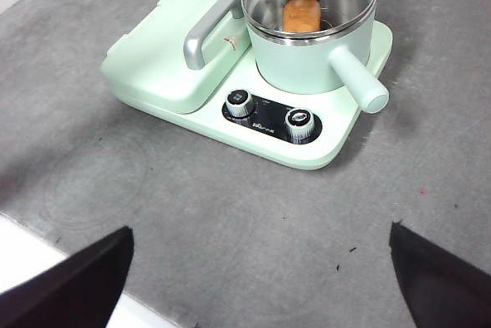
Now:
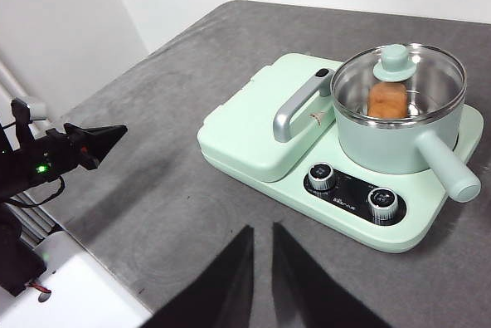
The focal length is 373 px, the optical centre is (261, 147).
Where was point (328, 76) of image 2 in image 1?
out of view
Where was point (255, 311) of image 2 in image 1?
[182, 242]
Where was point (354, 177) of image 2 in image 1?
[272, 100]
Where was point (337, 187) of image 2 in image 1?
[255, 112]
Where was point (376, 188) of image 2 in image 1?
[293, 108]
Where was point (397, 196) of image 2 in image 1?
[313, 114]
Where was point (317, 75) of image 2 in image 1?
out of view
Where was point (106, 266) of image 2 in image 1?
[15, 220]
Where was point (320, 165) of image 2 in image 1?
[237, 91]
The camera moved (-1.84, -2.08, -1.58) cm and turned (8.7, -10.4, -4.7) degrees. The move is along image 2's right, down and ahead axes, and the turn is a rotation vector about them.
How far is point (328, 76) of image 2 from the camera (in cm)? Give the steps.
Same point in image 1: out of view, so can't triangulate
Depth ≈ 53.3 cm
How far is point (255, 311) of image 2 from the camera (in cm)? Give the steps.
Same point in image 1: (182, 242)
Lens distortion: small
Without the rotation = (182, 242) rotated by (-8.7, 10.4, 4.7) degrees = (239, 298)
Parallax in x = 239 - 255 = -16 px
Pixels from centre = 239 - 261 = -22 px
Depth = (focal length · move right - pixels from centre · move ahead) / parallax = (373 · (-1.84) - (-22) · (-1.58)) / (-16) = (-686.32 - 34.76) / (-16) = -721.08 / (-16) = 45.1 cm
